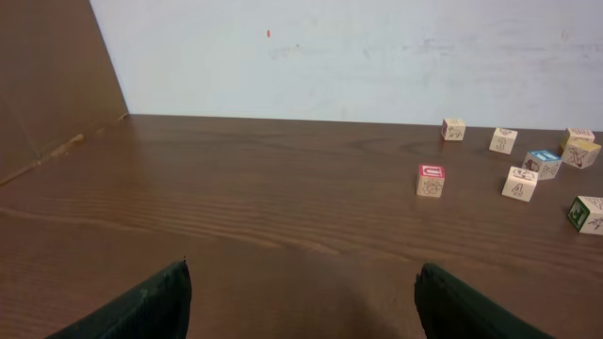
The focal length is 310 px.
How far from the camera would you say the lined block located at column 543, row 161 is?
Answer:
40.1 centimeters
What forward advance puts the fingertips level with the small cream wooden block located at column 522, row 178?
Answer:
25.8 centimeters
left or right of the jaws: the lined block located at column 543, row 161
Answer:
Right
do i go right to grab the small cream wooden block located at column 522, row 178?
Answer:
Yes
